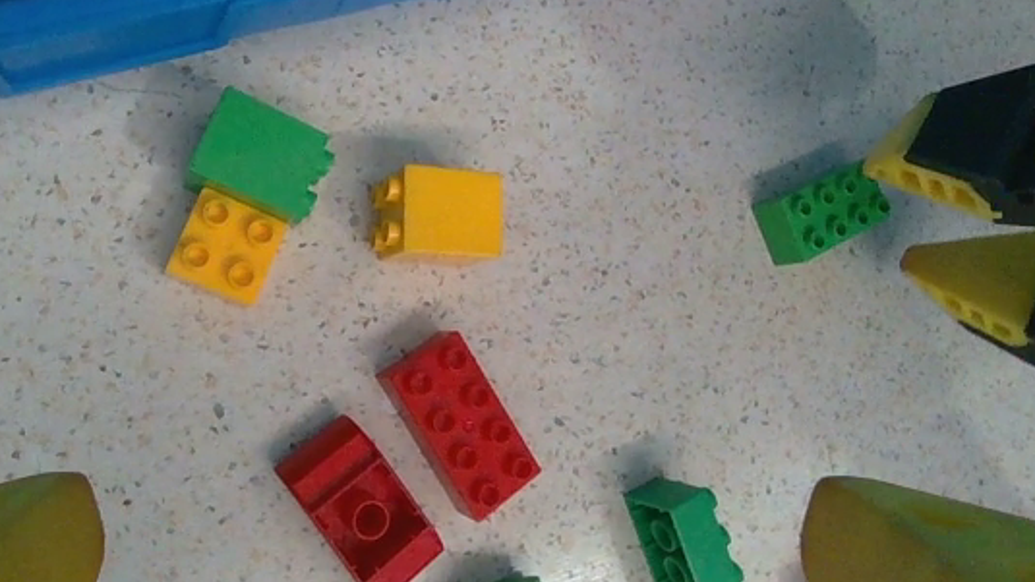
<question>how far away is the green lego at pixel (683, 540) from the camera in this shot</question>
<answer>roughly 28.9 cm</answer>
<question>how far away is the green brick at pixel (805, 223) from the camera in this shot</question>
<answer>roughly 34.9 cm</answer>
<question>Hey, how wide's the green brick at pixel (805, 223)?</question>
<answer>roughly 3.0 cm</answer>
